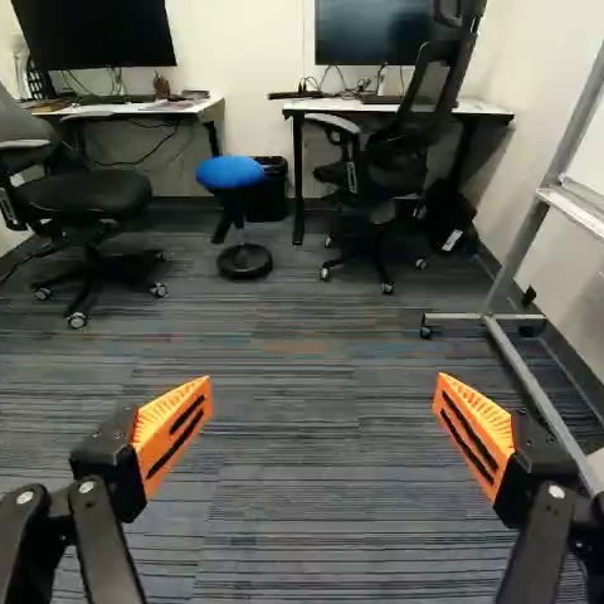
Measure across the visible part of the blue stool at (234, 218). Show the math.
Physical size ≈ 59.8 cm
Edge pixels: (229, 157), (239, 278)
Size in the image = √((239 − 229)² + (278 − 157)²) = 121 px
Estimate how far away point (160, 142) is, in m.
2.124
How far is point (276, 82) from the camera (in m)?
1.885
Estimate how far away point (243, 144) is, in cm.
212.4
